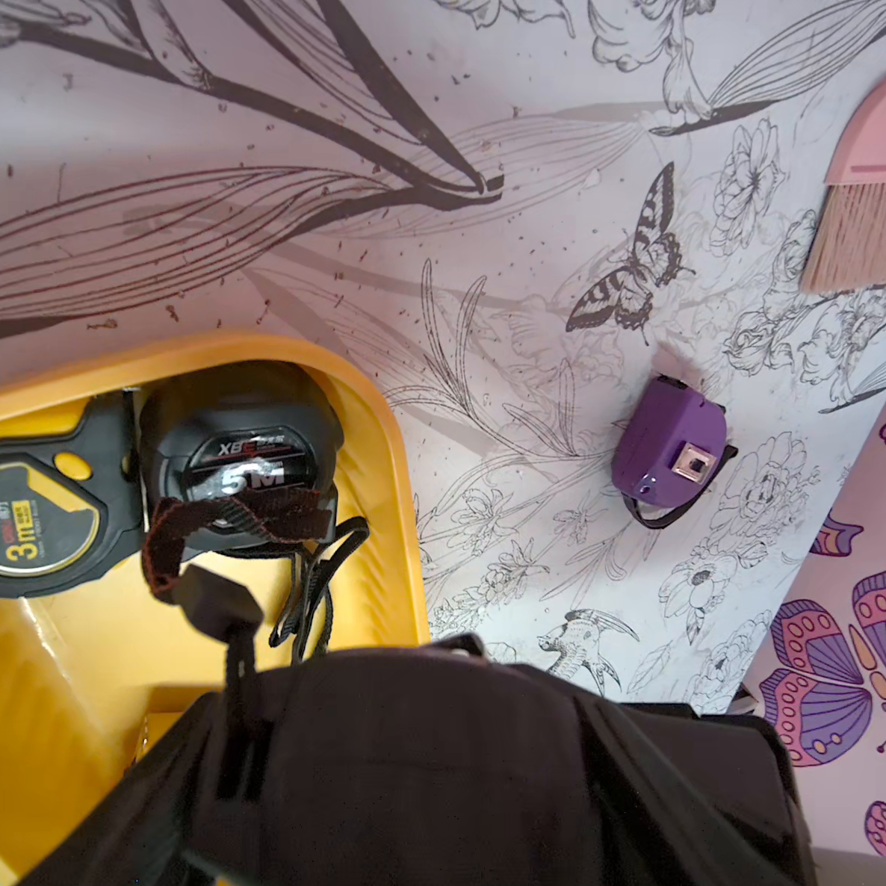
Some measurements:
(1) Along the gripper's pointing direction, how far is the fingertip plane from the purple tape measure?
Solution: ~0.196 m
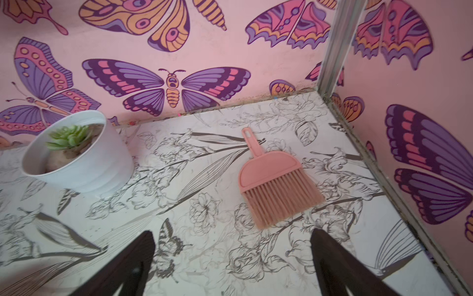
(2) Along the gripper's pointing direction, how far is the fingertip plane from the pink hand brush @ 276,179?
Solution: ~0.175 m
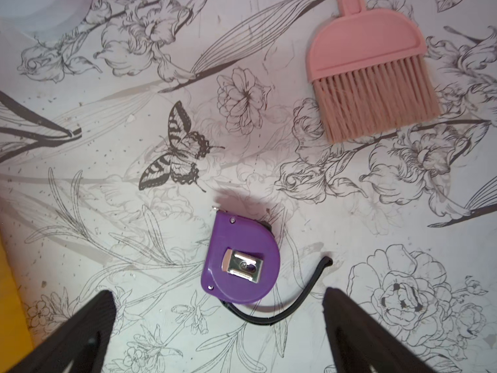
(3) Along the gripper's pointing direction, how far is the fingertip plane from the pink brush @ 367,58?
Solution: ~0.187 m
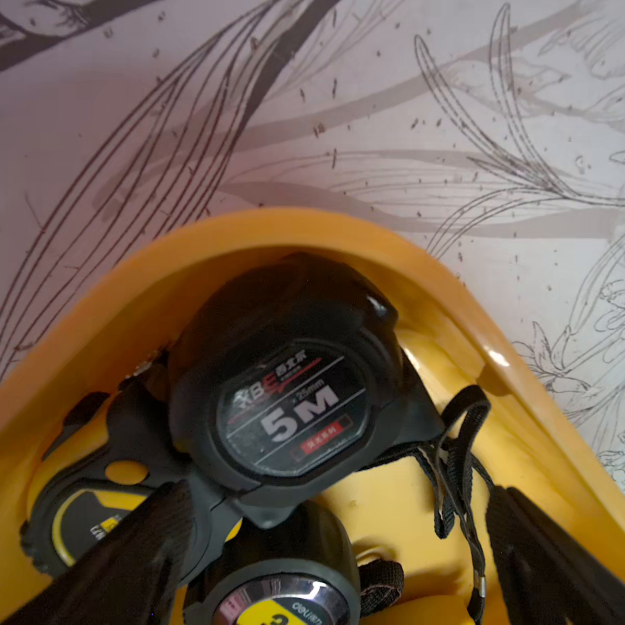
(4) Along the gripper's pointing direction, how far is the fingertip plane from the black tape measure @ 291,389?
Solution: ~0.010 m
